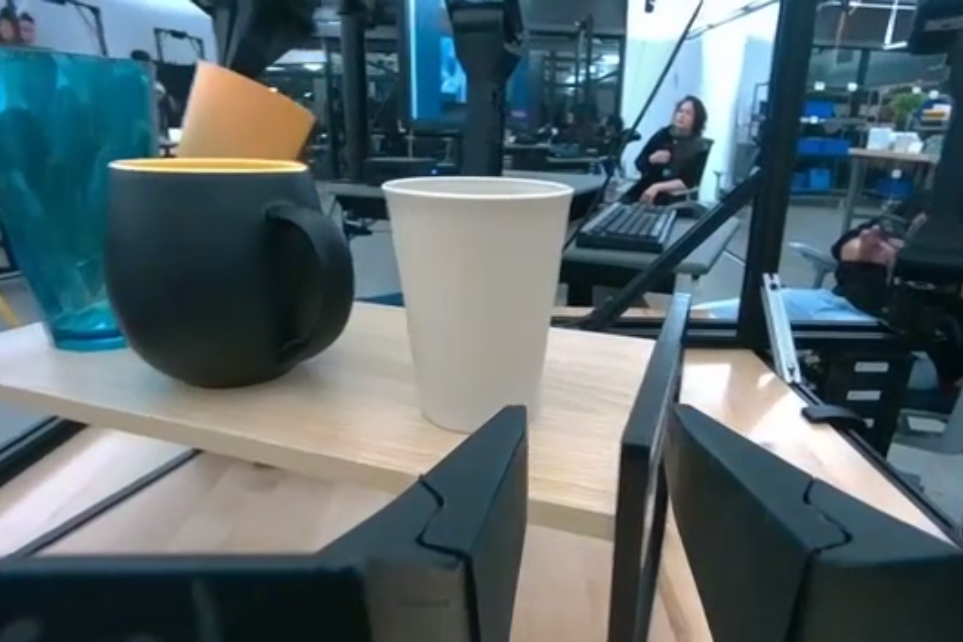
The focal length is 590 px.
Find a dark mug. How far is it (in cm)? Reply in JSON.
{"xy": [228, 255], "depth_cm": 25.4}
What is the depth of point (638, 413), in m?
0.214
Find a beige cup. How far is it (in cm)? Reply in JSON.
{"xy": [244, 124], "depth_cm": 40.2}
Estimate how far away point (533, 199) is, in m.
0.226
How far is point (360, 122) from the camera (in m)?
1.209
